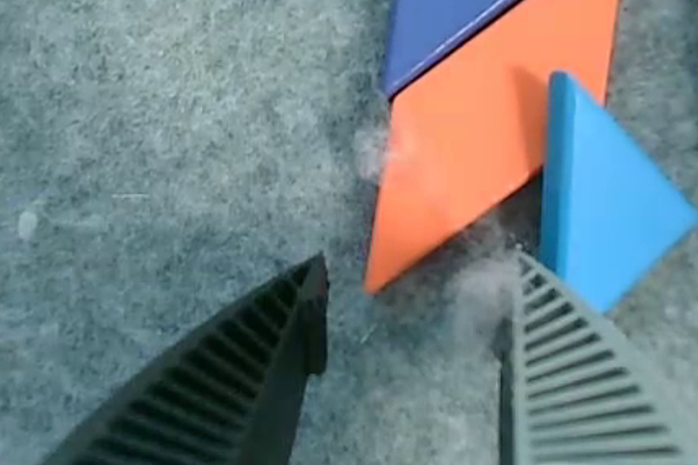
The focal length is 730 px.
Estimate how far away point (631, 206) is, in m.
0.116
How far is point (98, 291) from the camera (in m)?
0.145
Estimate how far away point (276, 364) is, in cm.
10.2
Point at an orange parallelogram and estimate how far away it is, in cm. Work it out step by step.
Pixel: (467, 124)
Edges: (452, 55), (538, 168)
Size in pixels = √((538 − 452)² + (168 − 55)²) = 142 px
True size ≈ 2.4 cm
Depth = focal length × true size ÷ size in pixels = 730 × 2.4 ÷ 142 = 12.3 cm
